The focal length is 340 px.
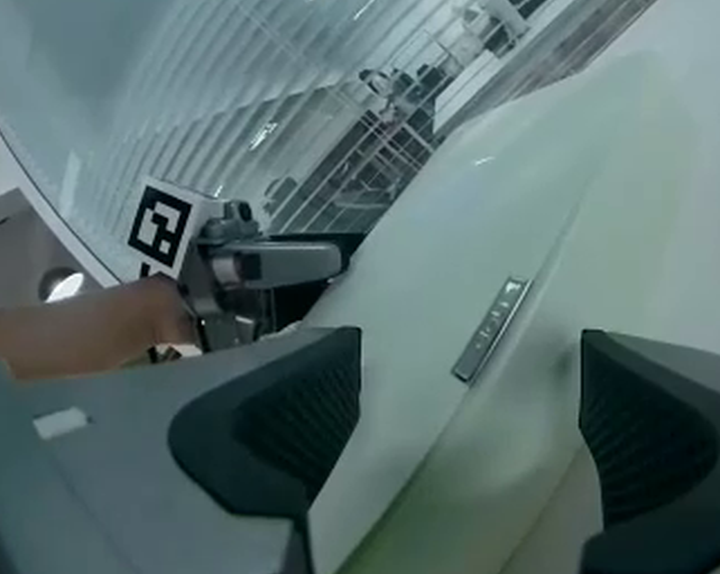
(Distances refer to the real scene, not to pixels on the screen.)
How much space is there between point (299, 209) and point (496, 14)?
0.381 metres

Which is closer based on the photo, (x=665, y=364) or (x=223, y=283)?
(x=665, y=364)

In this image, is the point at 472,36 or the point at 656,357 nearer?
the point at 656,357

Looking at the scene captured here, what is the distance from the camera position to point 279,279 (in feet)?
0.778

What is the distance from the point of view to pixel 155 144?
1.573ft

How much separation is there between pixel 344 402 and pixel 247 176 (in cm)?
45.5

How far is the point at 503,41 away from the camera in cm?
30.2

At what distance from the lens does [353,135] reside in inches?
16.56

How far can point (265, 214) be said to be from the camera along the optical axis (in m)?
0.516

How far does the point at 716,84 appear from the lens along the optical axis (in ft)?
0.352

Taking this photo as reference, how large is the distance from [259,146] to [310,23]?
182mm

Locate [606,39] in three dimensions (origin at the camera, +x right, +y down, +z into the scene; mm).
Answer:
(291, -292, 258)

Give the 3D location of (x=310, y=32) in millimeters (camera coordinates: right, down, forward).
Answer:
(-81, -299, 347)

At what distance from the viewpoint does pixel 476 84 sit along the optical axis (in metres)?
0.344

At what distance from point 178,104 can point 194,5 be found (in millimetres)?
138

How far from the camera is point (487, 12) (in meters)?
0.284

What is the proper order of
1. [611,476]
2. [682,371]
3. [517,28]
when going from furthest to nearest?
[517,28] → [611,476] → [682,371]

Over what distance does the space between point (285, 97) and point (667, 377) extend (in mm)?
470

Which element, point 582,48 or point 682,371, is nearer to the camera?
point 682,371

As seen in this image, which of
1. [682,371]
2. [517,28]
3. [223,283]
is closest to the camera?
[682,371]

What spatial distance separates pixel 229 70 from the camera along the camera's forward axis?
0.397 meters

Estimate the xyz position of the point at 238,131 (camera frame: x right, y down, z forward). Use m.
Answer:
(-0.179, -0.202, 0.446)

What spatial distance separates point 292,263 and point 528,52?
35.9cm
